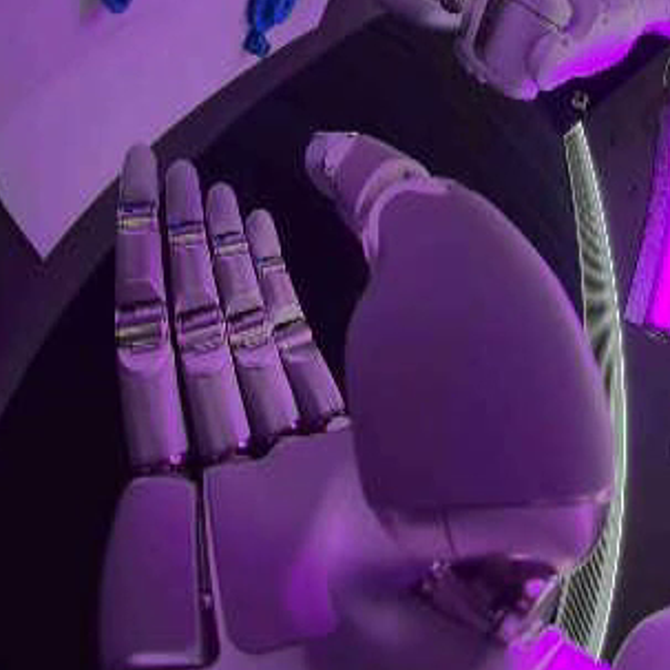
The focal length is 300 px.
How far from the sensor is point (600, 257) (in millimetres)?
1683

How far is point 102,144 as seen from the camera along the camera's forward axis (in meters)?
0.150

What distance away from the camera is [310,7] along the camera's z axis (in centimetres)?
27.1

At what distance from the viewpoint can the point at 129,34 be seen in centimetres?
10.9

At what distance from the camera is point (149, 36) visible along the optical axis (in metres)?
0.123

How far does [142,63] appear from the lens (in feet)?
0.440

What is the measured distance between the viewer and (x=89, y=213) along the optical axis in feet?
0.626

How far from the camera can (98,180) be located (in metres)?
0.167

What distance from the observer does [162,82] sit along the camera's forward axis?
0.164 m
